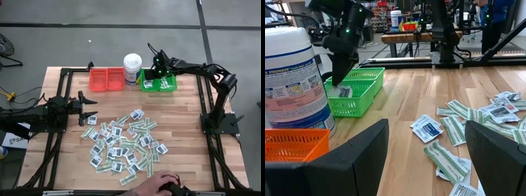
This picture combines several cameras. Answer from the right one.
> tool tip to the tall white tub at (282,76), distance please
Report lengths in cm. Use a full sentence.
The distance from the fingertips to the tall white tub at (282,76) is 27.8cm.
